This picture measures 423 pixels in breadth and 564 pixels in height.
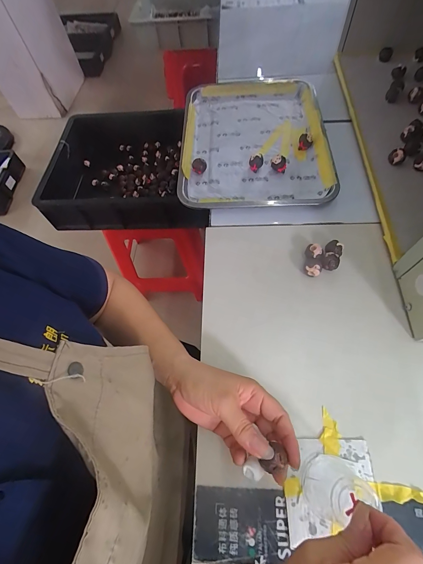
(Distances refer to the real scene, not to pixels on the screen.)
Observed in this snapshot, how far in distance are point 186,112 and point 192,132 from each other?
0.043 metres

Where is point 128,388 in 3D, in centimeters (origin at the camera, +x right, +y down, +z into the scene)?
(-7.8, 9.9, 25.8)

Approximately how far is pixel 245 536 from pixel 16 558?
0.655ft

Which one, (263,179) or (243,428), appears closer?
(243,428)

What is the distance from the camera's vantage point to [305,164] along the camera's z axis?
497 mm

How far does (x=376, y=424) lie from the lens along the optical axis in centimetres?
31.1

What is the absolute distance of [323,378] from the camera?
330mm

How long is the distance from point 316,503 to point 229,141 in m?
0.567

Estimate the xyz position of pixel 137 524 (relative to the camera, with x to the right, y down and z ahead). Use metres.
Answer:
(-0.057, 0.187, 0.213)

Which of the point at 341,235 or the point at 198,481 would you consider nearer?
the point at 198,481

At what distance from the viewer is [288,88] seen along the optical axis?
2.009 ft

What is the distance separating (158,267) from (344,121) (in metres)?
1.055

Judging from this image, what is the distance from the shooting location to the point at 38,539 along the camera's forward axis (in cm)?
17.8

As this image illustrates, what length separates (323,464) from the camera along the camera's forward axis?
0.288 meters

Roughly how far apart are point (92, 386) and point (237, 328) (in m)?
0.191

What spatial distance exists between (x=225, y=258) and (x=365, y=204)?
0.247m

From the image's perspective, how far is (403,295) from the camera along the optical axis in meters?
0.367

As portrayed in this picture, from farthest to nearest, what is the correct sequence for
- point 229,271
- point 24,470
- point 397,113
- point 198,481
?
point 397,113, point 229,271, point 198,481, point 24,470

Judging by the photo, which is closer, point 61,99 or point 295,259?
point 295,259

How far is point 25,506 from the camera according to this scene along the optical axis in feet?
0.580

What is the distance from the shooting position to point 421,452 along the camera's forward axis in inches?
11.70

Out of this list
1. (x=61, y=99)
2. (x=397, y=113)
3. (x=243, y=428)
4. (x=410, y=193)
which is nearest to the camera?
(x=243, y=428)

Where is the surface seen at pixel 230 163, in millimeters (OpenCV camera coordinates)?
(36, -218, 507)
